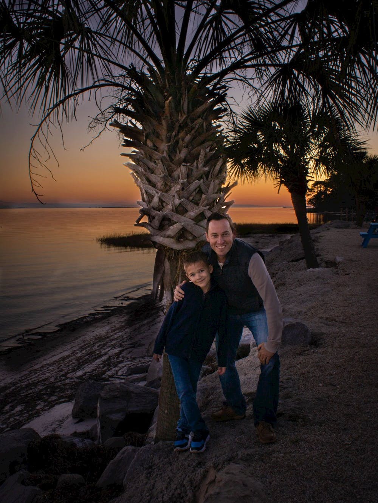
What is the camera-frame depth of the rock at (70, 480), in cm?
313.7
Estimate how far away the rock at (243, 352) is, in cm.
559.0
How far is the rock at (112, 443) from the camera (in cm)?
400.4
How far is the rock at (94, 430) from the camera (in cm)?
474.6
